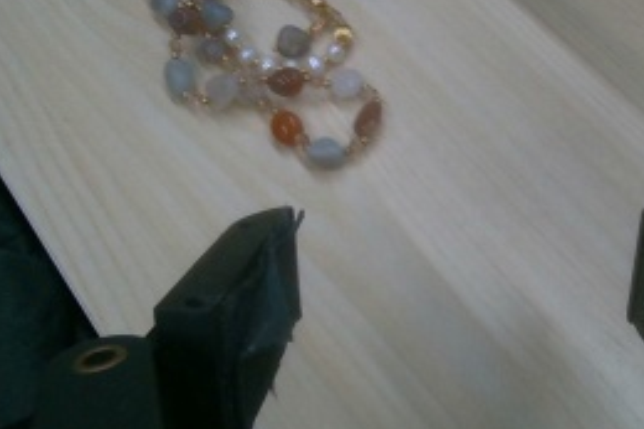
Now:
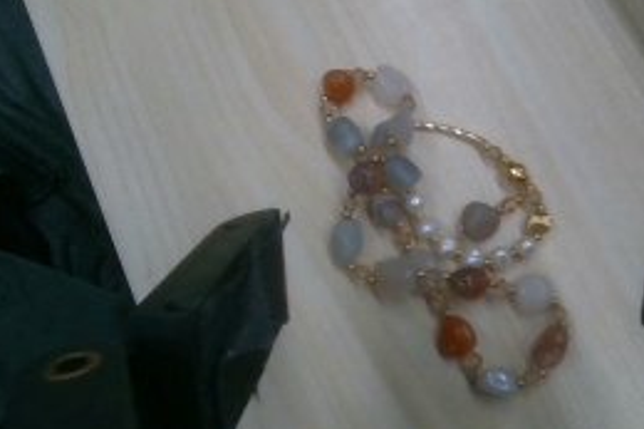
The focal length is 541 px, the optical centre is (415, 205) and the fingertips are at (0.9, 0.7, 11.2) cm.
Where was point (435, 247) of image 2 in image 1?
[257, 68]
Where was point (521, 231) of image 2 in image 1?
[329, 45]
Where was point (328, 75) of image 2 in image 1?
out of view
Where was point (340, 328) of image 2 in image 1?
[185, 147]
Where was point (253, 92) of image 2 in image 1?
out of view
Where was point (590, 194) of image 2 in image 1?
[384, 9]
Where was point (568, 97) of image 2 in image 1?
out of view
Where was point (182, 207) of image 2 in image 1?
[32, 88]
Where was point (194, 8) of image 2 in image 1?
out of view
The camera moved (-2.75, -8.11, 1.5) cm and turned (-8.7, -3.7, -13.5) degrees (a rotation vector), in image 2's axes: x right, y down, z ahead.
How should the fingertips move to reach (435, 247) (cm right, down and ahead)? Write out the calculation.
Same point in image 1: (257, 68)
Lens distortion: small
Corrected for the turn = (257, 68) rotated by (8.7, 3.7, 13.5) degrees = (334, -51)
Parallax in y = -51 − 247 = -298 px
Pixels from centre = -51 − 205 = -256 px
Depth = (focal length × move down − pixels from centre × move ahead) / parallax = (541 × (-8.11) − (-256) × 1.5) / (-298) = (-4387.51 − (-384)) / (-298) = -4003.51 / (-298) = 13.4 cm
Right of the camera = (x − centre x) × depth / focal length = (435 − 415) × 13.4 / 541 = 0.5 cm
Down from the camera = (y − centre y) × depth / focal length = (247 − 205) × 13.4 / 541 = 1.0 cm
From the fingertips = (right, down, depth) − fingertips = (0.5, 1.0, 13.4) − (0.9, 0.7, 11.2) = (-0.4, 0.3, 2.2) cm
Would closing now pinch that exact spot? no
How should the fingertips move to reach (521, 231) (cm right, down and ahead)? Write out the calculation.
Same point in image 1: (329, 45)
Lens distortion: small
Corrected for the turn = (329, 45) rotated by (8.7, 3.7, 13.5) degrees = (412, -60)
Parallax in y = -60 − 231 = -291 px
Pixels from centre = -60 − 205 = -265 px
Depth = (focal length × move down − pixels from centre × move ahead) / parallax = (541 × (-8.11) − (-265) × 1.5) / (-291) = (-4387.51 − (-397.5)) / (-291) = -3990.01 / (-291) = 13.7 cm
Right of the camera = (x − centre x) × depth / focal length = (521 − 415) × 13.7 / 541 = 2.7 cm
Down from the camera = (y − centre y) × depth / focal length = (231 − 205) × 13.7 / 541 = 0.7 cm
From the fingertips = (right, down, depth) − fingertips = (2.7, 0.7, 13.7) − (0.9, 0.7, 11.2) = (1.8, 0.0, 2.5) cm
Would closing now pinch that exact spot? no
